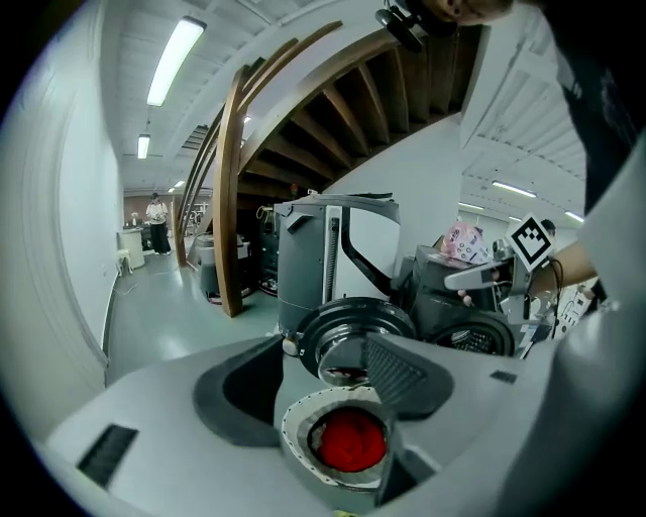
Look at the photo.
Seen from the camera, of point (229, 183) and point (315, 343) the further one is point (229, 183).
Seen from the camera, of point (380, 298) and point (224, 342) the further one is point (224, 342).
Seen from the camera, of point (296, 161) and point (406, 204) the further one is point (406, 204).
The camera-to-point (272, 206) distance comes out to 1.540 m.
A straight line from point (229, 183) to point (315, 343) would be 1.253 m long.
